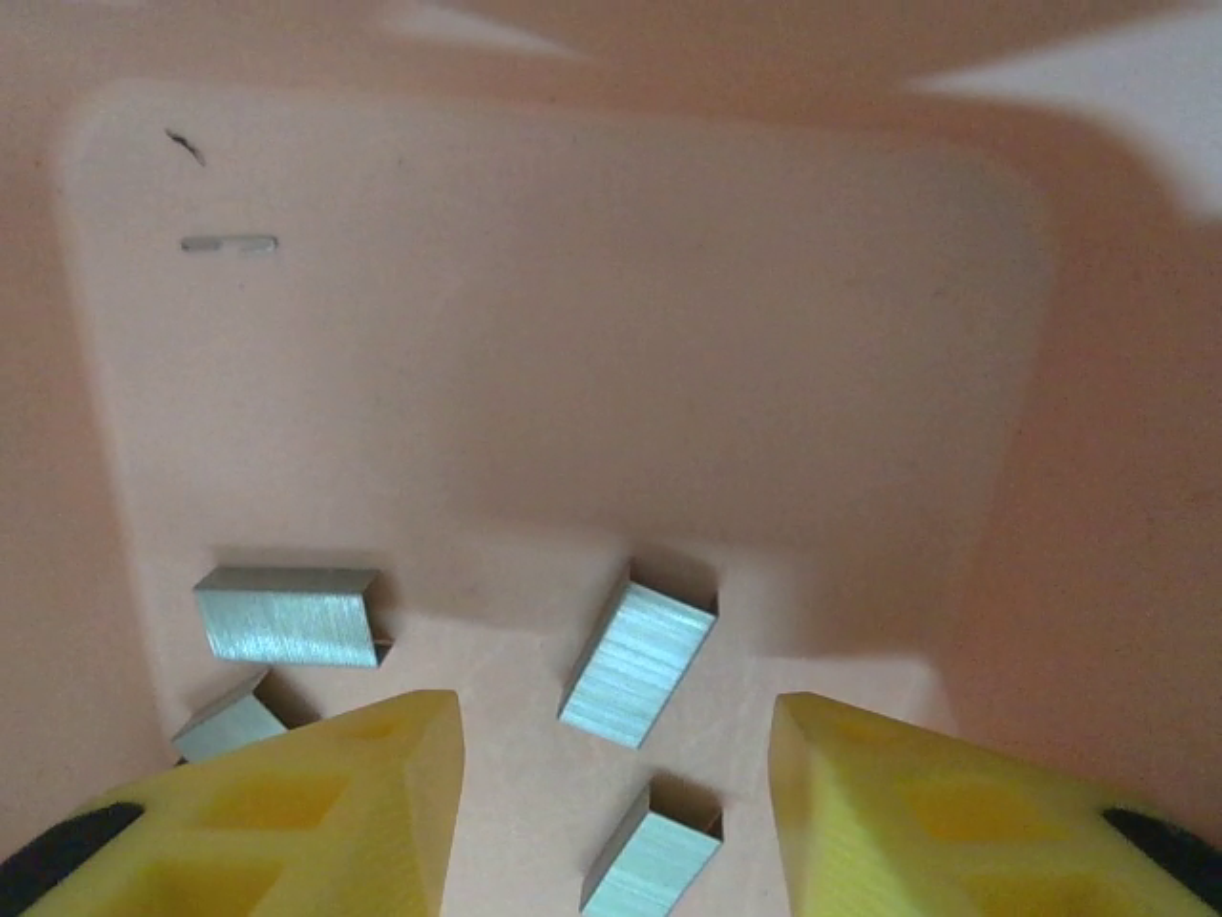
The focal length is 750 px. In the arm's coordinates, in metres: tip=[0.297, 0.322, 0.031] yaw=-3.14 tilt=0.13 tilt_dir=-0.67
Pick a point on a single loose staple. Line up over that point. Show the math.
Single loose staple: at (230, 243)
Going straight down, the gripper lands at: (623, 689)
Gap right in the picture ≈ -0.049 m
Gap up in the picture ≈ 0.057 m
Picture right, in the arm's axes = (cos(yaw), sin(yaw)) = (cos(-3.14), sin(-3.14)) = (-1.000, -0.002)
Picture up, in the arm's axes = (-sin(yaw), cos(yaw)) = (0.002, -1.000)
Move = gap right * picture right + gap up * picture up = -0.049 * (-1.000, -0.002) + 0.057 * (0.002, -1.000) = (0.049, -0.057) m
Target = tip + move = (0.297, 0.322) + (0.049, -0.057) = (0.346, 0.265) m
Distance to move = sqrt(0.049^2 + (-0.057)^2) = 0.075 m
Lined up to begin with (within 0.02 m)? 0.075 >= 0.02, so no
